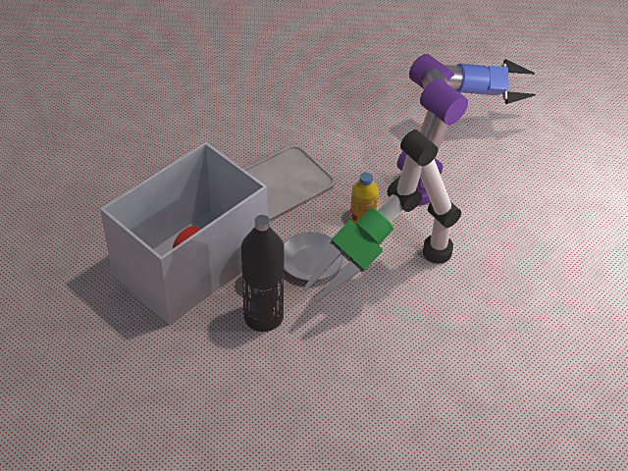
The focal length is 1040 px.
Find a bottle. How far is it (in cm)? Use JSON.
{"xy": [262, 277], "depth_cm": 214.1}
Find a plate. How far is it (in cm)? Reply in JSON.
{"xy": [307, 254], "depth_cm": 242.7}
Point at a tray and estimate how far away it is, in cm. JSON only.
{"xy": [290, 179], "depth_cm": 259.4}
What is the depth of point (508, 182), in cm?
261.1
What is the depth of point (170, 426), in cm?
211.3
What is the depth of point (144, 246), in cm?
214.7
